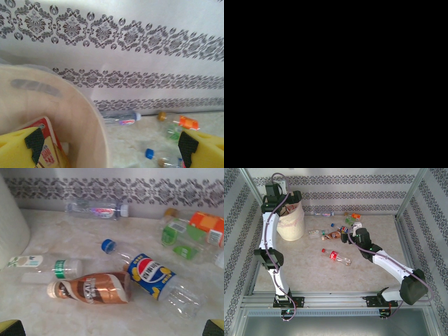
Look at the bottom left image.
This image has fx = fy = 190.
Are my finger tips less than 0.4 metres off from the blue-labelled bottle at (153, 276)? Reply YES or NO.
YES
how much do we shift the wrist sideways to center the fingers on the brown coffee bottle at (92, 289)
Left 0.036 metres
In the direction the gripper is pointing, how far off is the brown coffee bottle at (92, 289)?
Approximately 0.198 metres
